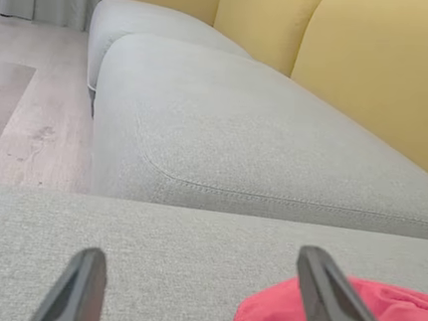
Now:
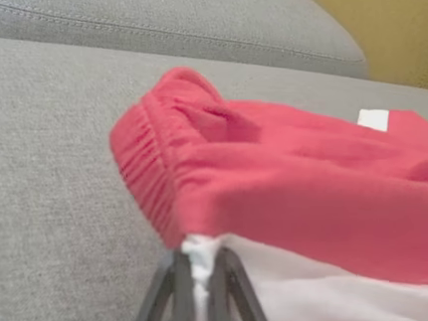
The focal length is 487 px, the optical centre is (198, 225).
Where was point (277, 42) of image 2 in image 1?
[398, 212]
